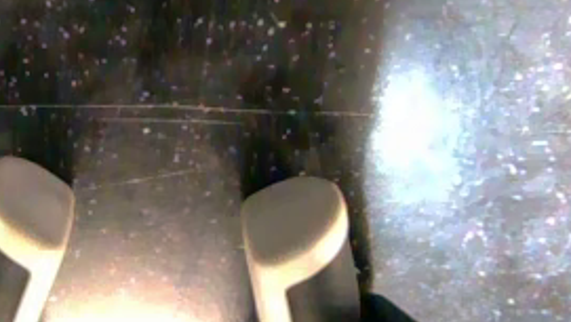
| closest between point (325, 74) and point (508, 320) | Point (325, 74) |
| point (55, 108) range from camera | 0.082 metres |
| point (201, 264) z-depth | 0.098 metres |
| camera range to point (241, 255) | 0.098 metres |
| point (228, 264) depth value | 0.098 metres |
